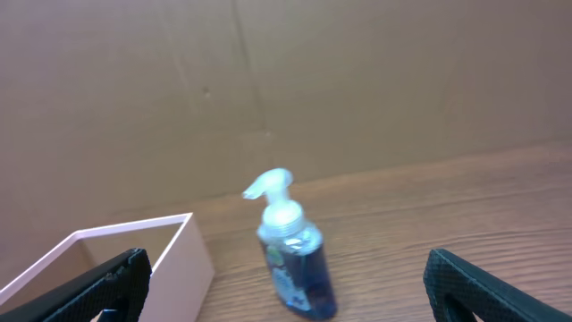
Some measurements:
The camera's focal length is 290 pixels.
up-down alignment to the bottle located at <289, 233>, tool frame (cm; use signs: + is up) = -11
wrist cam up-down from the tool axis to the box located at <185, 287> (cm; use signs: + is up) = -20
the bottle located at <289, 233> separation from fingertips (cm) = 19
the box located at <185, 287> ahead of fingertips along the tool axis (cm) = 17
